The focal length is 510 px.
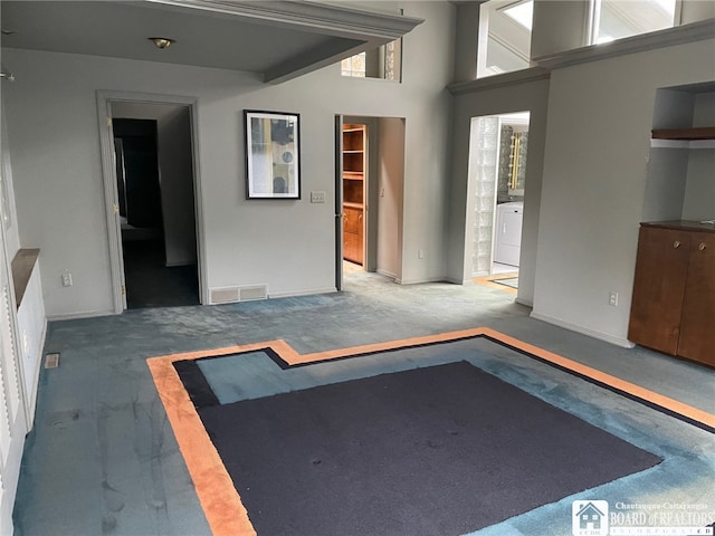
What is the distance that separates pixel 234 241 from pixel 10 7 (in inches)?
107

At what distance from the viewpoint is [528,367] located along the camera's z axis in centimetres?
366

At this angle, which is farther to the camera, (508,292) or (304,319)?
(508,292)

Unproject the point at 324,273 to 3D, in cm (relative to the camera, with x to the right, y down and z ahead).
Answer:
(-38, 6, 589)

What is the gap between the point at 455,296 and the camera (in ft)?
19.0

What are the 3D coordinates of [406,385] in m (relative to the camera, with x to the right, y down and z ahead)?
(0.32, 0.77, 3.31)

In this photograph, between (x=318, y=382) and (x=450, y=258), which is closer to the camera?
(x=318, y=382)

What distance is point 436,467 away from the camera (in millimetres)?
2400

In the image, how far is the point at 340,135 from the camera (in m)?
5.68

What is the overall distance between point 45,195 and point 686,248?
523 centimetres

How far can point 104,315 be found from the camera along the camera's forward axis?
4852mm

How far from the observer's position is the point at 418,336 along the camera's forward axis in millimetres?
4328

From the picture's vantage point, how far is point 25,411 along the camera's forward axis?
8.59 feet

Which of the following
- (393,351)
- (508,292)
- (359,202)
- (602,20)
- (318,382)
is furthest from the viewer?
(359,202)

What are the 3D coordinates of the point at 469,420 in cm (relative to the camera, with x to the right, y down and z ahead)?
(63, 86, 286)

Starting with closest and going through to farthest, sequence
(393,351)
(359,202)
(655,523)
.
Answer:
(655,523) → (393,351) → (359,202)

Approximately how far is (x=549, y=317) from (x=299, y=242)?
2.71 m

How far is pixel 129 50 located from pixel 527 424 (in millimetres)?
4190

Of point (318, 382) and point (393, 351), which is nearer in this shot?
point (318, 382)

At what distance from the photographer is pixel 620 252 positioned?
13.6 ft

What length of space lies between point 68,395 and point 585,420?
3.06m

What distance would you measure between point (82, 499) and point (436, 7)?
19.5 feet

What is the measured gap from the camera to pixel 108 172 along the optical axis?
4688 millimetres
